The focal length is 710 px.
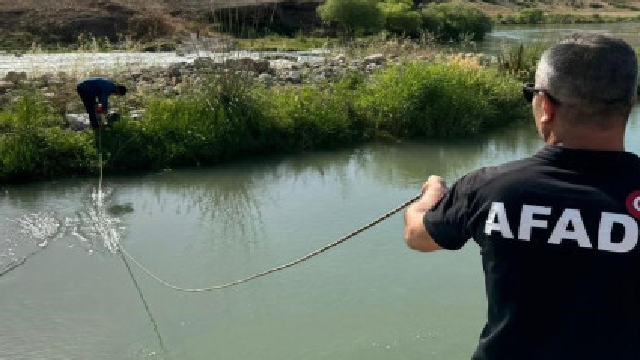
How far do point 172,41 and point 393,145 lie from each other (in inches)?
695

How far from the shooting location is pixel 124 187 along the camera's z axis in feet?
31.7

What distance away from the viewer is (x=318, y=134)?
39.3ft

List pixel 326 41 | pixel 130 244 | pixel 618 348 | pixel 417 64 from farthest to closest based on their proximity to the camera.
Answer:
1. pixel 326 41
2. pixel 417 64
3. pixel 130 244
4. pixel 618 348

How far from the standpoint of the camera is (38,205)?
28.9 ft

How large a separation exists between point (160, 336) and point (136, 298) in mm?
781

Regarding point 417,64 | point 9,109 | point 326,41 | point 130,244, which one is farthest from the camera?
point 326,41

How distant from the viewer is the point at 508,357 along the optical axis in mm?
1754

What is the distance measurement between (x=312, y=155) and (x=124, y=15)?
2186 cm

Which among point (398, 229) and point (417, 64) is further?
point (417, 64)

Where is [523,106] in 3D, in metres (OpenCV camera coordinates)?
(4.24, -1.54, 14.77)

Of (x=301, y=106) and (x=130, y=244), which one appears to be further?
(x=301, y=106)

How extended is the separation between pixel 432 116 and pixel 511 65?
172 inches

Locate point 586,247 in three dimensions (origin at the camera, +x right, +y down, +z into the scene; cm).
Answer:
(60, 15, 159)

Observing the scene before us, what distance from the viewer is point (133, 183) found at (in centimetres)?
990

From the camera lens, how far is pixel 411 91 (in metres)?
12.8

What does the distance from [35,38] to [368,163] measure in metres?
20.8

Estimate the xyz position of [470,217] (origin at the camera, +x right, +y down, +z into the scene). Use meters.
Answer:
(0.39, 0.10, 1.82)

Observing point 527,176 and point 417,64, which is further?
point 417,64

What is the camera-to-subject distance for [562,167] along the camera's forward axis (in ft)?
5.42

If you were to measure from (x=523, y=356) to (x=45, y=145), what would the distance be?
9.33 metres

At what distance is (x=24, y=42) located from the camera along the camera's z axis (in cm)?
2717

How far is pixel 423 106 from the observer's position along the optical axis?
12.9 m
